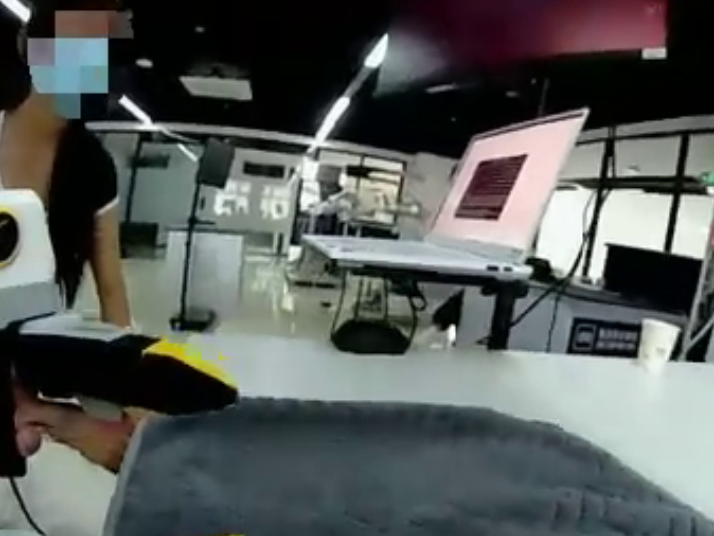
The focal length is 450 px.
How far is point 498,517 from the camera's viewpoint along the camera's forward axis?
206 millimetres

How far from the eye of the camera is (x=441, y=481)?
255 mm

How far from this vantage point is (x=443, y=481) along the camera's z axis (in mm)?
255

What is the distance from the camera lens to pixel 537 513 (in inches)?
7.90

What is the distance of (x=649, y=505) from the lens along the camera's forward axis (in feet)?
0.575

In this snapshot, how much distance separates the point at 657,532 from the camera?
0.501ft

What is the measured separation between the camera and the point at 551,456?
253mm

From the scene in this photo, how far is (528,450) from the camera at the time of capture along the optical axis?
0.268m

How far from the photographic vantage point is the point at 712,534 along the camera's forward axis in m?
0.135
